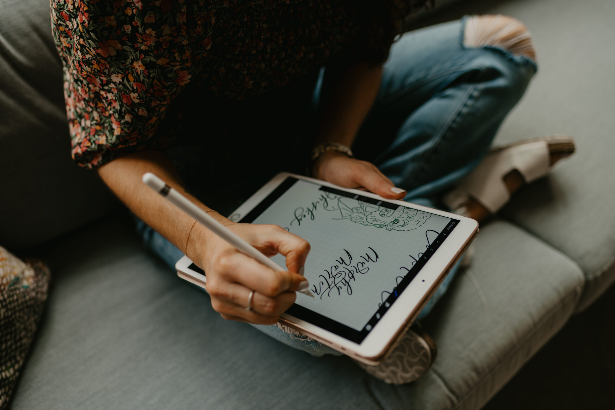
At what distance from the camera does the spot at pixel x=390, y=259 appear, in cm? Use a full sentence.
The photo places the spot at pixel x=390, y=259 at a depth of 40 cm.
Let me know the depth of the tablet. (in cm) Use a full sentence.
The tablet sits 41 cm from the camera.
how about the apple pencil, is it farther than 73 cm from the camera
no
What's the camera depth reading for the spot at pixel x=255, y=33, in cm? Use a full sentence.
In this image, the depth of the spot at pixel x=255, y=33 is roughly 45 cm.
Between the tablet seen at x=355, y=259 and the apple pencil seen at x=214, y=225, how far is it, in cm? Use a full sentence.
The apple pencil seen at x=214, y=225 and the tablet seen at x=355, y=259 are 15 cm apart.
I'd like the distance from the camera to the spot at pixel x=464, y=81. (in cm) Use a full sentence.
The scene depth at the spot at pixel x=464, y=81 is 62 cm.
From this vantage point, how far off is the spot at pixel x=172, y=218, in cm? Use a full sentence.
The distance between the lens and the spot at pixel x=172, y=218 is 44 cm.
